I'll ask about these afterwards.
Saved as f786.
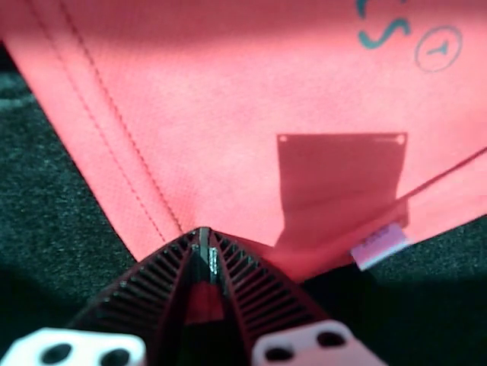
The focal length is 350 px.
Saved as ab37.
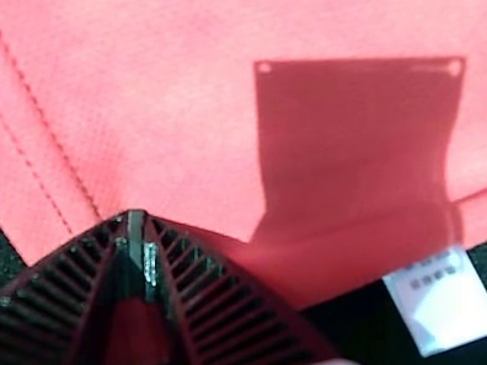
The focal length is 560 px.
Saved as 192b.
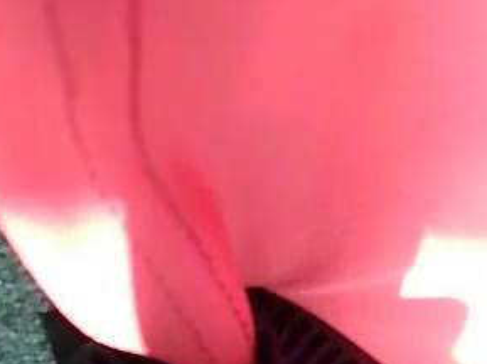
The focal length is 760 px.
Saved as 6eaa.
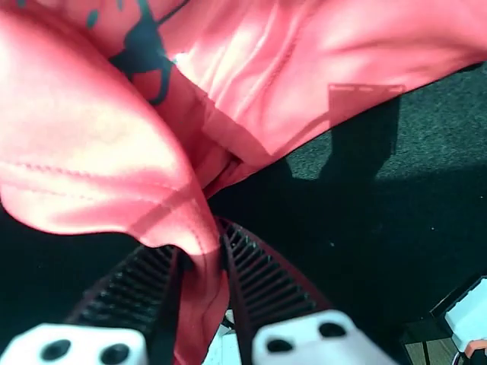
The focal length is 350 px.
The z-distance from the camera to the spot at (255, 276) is 10.1 centimetres.
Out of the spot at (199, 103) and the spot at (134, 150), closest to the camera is the spot at (134, 150).
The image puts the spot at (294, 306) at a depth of 8.8 centimetres.
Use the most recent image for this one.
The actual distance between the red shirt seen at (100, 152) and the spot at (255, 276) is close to 6.4 centimetres.
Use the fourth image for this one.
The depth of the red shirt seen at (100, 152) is 11.5 centimetres.
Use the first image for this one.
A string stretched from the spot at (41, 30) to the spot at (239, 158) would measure 6.5 centimetres.
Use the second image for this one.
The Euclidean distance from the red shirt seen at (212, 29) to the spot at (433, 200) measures 6.5 centimetres.
